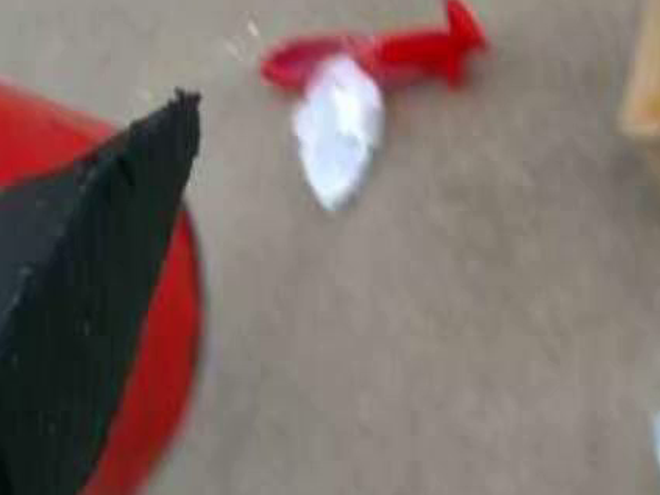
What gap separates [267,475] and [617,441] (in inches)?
9.58

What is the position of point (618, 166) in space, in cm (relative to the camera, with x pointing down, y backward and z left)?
(-4.2, -50.6, -20.2)

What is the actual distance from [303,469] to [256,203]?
0.201 meters

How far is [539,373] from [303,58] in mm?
325

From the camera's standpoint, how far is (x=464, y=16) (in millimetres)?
585

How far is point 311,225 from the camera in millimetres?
635

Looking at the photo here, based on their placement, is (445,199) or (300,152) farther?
(300,152)

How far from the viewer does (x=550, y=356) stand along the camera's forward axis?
47.8 cm

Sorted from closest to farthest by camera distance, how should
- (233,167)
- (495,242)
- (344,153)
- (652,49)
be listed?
(652,49), (495,242), (344,153), (233,167)

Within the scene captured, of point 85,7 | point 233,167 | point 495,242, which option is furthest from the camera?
point 85,7

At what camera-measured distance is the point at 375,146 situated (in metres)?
0.625

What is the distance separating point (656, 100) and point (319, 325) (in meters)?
0.277

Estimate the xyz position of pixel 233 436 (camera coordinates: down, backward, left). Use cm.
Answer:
(10.1, -58.7, 6.7)

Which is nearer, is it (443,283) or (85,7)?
(443,283)

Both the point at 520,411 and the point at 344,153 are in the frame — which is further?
the point at 344,153

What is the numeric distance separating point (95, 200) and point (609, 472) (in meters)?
0.396

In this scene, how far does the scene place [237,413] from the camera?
59.3 centimetres

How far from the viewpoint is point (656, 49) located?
0.450 metres

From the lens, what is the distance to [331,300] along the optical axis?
1.938 feet

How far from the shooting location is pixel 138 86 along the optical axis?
852mm

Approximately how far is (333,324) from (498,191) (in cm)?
14.4

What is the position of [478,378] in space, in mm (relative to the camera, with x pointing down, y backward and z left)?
(64, -499, -98)

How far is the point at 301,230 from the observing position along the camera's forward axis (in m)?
0.638
